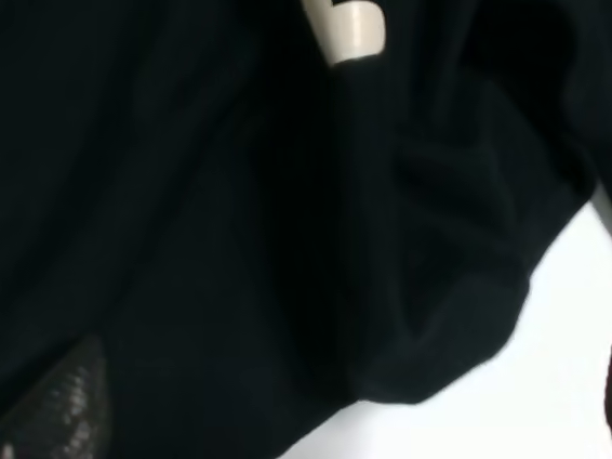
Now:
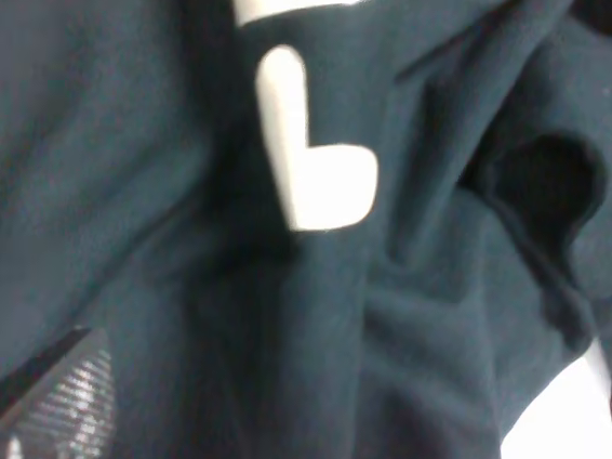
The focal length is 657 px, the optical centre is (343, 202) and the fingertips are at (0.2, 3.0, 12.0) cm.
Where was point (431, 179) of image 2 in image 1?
[439, 55]
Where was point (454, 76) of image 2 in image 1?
out of view
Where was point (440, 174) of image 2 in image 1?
[446, 50]
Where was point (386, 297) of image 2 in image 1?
[412, 145]
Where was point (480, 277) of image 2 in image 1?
[489, 130]
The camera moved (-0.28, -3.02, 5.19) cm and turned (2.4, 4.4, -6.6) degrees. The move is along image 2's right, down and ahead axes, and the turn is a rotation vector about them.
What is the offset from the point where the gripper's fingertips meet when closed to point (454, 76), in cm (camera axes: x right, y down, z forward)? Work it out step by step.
Same point in image 1: out of view, so can't triangulate
Estimated depth ~ 18.5 cm
Right of the camera = (x - centre x) * depth / focal length = (454 - 343) * 18.5 / 657 = 3.1 cm
Down from the camera = (y - centre y) * depth / focal length = (76 - 202) * 18.5 / 657 = -3.5 cm
Offset = (right, down, depth) - fingertips = (3.1, -3.5, 18.5) - (0.2, 3.0, 12.0) = (2.9, -6.5, 6.5) cm
Would the fingertips close on that exact spot? no
